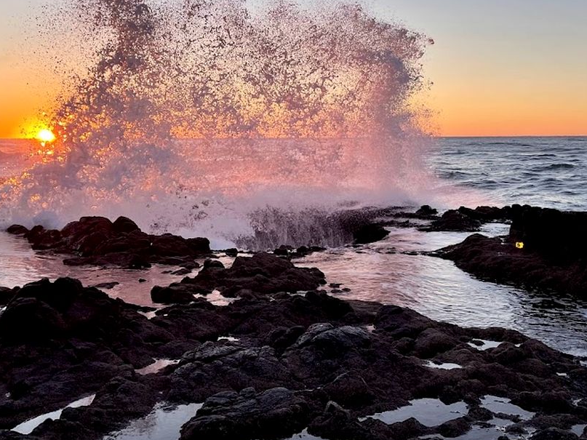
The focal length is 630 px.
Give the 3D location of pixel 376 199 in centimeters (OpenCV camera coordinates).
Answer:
(377, -94, 2848)

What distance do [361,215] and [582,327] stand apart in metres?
13.8

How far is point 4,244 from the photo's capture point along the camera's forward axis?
57.0 ft

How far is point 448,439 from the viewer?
5.88m

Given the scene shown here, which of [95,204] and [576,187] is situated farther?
[576,187]

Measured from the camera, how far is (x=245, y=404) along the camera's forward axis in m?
6.32

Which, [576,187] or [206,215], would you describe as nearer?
[206,215]

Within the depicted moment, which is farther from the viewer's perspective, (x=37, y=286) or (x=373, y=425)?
(x=37, y=286)

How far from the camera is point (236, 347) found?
7866 mm

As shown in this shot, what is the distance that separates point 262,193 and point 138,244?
26.5ft

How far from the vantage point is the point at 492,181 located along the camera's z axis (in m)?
43.9

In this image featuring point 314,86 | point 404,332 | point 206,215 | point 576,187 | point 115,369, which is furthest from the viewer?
point 576,187

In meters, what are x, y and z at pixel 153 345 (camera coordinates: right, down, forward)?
(-1.86, 1.66, 8.37)

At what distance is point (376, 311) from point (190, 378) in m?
3.78

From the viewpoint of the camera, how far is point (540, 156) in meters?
74.6

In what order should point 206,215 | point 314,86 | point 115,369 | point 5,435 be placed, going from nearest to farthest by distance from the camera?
point 5,435
point 115,369
point 206,215
point 314,86

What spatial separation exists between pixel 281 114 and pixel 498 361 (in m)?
19.2

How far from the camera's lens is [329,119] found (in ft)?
90.0

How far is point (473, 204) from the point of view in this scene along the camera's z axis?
1181 inches

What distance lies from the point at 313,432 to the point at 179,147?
57.4 feet

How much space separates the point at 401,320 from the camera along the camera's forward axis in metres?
9.27

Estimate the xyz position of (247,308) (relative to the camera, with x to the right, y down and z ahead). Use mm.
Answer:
(-710, 1366, 9733)

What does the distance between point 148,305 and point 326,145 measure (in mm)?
18291
